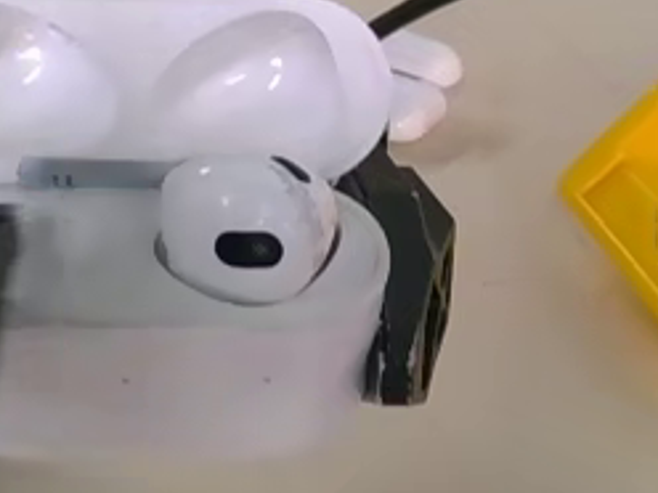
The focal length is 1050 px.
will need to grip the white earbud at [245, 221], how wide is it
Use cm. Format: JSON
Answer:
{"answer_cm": 2.2}
